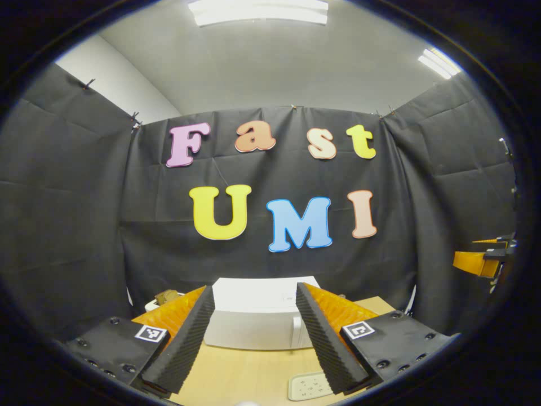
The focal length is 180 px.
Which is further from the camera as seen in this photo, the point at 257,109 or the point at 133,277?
the point at 257,109

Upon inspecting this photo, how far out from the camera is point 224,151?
1059 mm

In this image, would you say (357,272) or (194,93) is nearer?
(357,272)

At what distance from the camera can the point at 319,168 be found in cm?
106.1

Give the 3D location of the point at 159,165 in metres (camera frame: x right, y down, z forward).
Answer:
(-0.712, -0.283, 0.986)

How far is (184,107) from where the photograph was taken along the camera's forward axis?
2.341 m

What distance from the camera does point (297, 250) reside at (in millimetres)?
954

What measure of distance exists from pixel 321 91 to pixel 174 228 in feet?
8.920

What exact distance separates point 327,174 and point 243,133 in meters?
0.613

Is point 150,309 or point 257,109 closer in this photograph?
point 150,309

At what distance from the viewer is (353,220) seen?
99.2 cm

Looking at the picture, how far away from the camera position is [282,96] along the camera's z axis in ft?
7.474

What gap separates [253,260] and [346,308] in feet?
2.902

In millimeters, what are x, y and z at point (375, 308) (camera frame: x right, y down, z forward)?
(559, 601, 658)

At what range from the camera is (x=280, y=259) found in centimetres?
93.8

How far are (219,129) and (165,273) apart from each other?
43.33 inches

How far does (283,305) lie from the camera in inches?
19.17
